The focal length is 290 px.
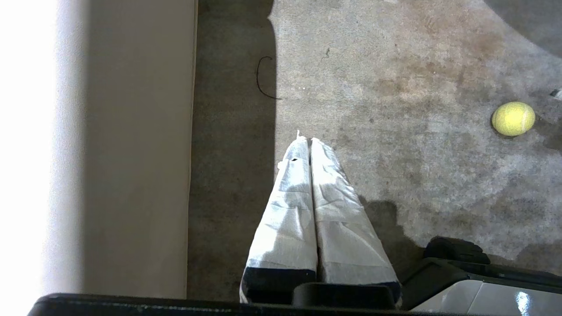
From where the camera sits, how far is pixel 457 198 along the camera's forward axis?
1.967 ft

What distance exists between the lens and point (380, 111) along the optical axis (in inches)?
23.54

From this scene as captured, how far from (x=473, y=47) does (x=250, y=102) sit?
0.484 m

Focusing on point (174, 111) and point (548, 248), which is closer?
point (174, 111)

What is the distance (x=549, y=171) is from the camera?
59.4 centimetres

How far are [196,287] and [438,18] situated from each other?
0.769 metres

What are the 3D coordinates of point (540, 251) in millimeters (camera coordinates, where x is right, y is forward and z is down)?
(550, 598, 186)

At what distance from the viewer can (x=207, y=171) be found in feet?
1.970

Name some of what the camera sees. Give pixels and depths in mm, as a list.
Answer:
- tennis ball [513,118]: 545 mm

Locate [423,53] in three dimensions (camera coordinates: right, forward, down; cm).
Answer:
(30.0, 59.5, -23.2)

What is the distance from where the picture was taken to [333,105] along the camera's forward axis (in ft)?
1.965

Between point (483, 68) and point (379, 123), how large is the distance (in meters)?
0.248

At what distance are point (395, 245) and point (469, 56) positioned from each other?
1.404 feet

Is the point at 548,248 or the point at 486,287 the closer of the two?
the point at 486,287

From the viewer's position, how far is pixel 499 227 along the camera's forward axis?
1.966 feet

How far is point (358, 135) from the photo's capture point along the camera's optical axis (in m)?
0.599

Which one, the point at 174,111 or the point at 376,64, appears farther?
the point at 376,64

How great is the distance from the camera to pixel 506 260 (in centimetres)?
60.0
